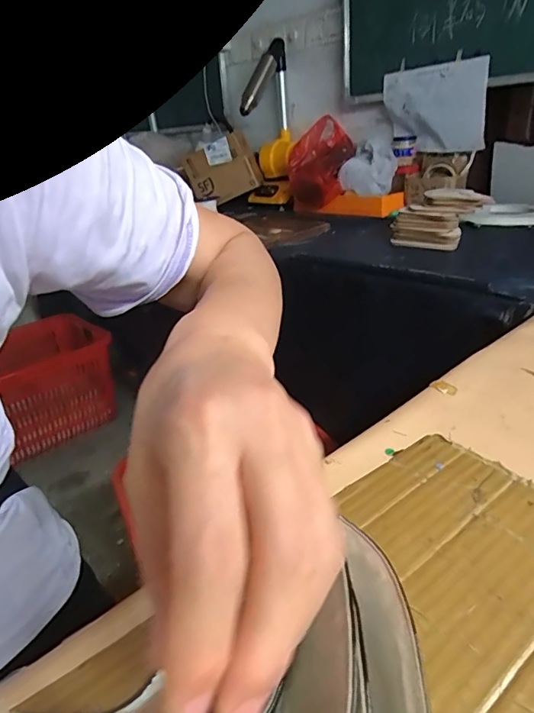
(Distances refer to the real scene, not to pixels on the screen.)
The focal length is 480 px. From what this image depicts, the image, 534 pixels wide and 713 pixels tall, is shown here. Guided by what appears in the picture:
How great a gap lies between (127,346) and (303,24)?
133.1 cm

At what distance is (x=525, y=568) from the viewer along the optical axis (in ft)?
0.858

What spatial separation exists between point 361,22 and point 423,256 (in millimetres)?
839

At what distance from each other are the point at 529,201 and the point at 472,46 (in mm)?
414

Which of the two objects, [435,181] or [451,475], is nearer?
[451,475]

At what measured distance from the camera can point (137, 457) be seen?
0.172 metres

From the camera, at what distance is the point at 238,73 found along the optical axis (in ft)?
5.939

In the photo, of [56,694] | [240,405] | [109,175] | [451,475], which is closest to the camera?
[240,405]

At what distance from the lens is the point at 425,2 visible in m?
1.177

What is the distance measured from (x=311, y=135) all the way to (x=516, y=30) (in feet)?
2.018

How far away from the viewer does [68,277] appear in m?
0.264

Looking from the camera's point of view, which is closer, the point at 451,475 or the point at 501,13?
the point at 451,475

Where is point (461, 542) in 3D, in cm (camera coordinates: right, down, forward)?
(11.4, 11.0, 28.3)

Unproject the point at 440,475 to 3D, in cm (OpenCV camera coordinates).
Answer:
(12.0, 8.2, 33.1)

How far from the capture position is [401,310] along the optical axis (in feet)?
2.601

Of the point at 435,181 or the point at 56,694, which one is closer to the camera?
the point at 56,694

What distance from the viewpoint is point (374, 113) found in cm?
138.5

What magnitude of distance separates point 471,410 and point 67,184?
1.116ft

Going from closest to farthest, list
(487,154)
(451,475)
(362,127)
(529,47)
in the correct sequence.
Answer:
(451,475), (529,47), (487,154), (362,127)

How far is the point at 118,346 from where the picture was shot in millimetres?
2011

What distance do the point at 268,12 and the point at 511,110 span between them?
865 mm

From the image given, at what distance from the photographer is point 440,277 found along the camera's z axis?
0.764 meters

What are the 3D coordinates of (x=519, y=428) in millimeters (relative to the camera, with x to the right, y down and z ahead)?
(198, 56, 374)
